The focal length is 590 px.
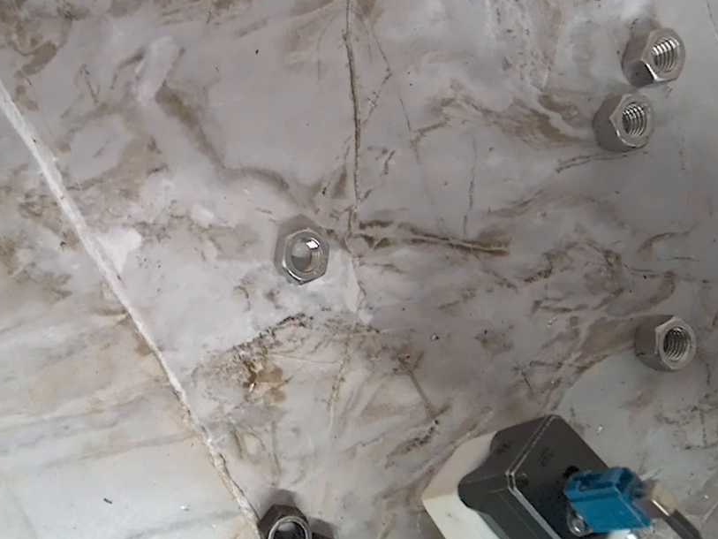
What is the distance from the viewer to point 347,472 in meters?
0.285

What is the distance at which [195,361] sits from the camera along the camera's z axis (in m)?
0.253

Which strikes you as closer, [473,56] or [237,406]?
[237,406]

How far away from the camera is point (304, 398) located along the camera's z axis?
0.275 metres

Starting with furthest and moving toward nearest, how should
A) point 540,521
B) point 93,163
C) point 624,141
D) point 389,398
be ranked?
1. point 624,141
2. point 389,398
3. point 93,163
4. point 540,521

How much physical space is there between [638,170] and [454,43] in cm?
11.8

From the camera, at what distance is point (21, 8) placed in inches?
8.72

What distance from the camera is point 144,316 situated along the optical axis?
0.243 metres

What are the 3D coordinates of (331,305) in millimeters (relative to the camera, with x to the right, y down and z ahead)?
(-15, 16, 282)

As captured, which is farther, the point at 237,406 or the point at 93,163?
the point at 237,406

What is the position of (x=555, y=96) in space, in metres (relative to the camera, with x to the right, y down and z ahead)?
(0.089, -0.078, 0.337)

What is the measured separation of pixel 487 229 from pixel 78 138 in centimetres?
19.8

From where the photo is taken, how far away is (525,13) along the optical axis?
330 millimetres

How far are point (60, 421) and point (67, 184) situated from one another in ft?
0.309

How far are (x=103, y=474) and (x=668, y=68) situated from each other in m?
0.329

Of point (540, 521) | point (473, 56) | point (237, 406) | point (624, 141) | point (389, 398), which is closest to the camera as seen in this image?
point (540, 521)

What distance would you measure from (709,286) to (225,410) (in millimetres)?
267

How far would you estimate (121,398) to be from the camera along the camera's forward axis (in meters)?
0.238

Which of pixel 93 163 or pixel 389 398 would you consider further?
pixel 389 398

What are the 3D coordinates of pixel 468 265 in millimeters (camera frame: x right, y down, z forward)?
(47, -1, 314)

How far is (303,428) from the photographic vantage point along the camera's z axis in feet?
0.902

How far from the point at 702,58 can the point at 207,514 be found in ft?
1.094

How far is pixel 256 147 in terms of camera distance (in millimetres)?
267
